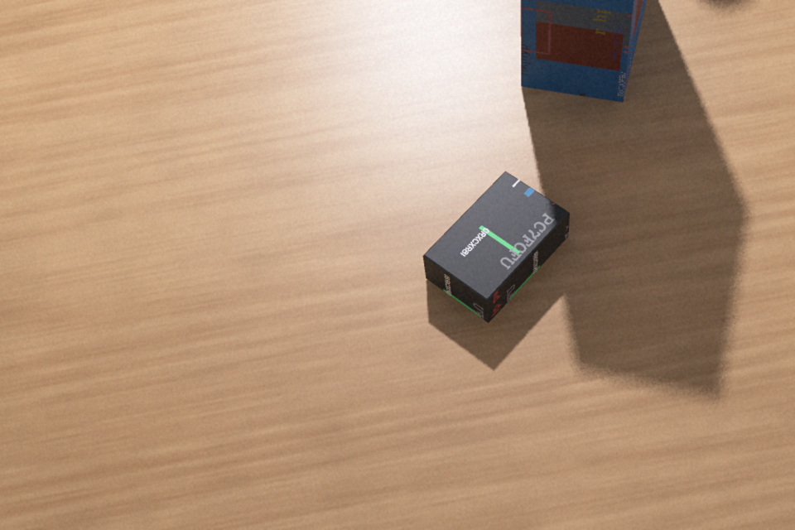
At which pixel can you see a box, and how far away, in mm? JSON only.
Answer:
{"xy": [496, 246], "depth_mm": 687}

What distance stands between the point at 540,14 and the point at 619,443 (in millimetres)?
246

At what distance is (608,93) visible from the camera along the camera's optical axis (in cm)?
75.7

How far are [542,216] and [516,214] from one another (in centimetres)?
1.5

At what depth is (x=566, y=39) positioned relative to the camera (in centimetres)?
72.6

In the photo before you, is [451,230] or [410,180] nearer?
[451,230]

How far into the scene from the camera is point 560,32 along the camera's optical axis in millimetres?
723

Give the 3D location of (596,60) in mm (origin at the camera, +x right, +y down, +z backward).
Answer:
(117, -120, -735)

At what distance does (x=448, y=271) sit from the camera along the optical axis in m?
0.682

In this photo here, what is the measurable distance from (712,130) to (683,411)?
0.605ft

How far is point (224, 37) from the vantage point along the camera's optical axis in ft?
2.683

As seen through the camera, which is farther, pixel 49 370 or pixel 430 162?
pixel 430 162

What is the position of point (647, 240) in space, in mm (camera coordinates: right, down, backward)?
(142, -14, -711)

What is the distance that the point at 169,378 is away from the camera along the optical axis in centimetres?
69.3

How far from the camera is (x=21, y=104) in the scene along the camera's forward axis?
804mm

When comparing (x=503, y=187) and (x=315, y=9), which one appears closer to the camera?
(x=503, y=187)

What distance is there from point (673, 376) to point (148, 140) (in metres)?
0.350

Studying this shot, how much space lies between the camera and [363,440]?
664 mm
